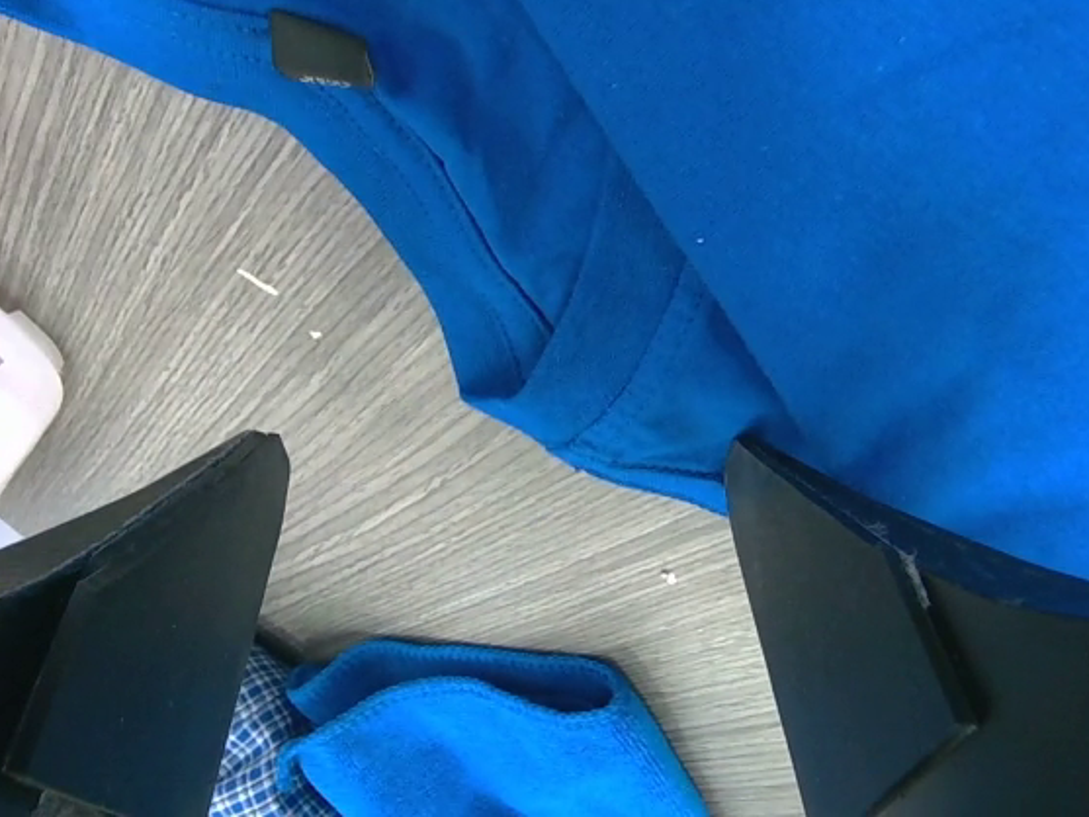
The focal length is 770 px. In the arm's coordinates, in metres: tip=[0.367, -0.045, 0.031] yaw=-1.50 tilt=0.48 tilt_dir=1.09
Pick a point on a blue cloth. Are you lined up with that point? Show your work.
Blue cloth: pixel (433, 730)
Spot straight below the gripper: (522, 421)
Error right in the image ≈ -0.029 m
Error up in the image ≈ -0.141 m
Image right, in the arm's axes = (cos(yaw), sin(yaw)) = (cos(-1.50), sin(-1.50)) = (0.071, -0.997)
Image up, in the arm's axes = (-sin(yaw), cos(yaw)) = (0.997, 0.071)
Move = error right × image right + error up × image up = -0.029 × (0.071, -0.997) + (-0.141) × (0.997, 0.071) = (-0.143, 0.019) m
Target = tip + move = (0.367, -0.045) + (-0.143, 0.019) = (0.224, -0.026) m
Length of the move = √((-0.143)² + 0.019²) = 0.144 m
Lined up (within 0.02 m)? 0.144 ≥ 0.02, so no
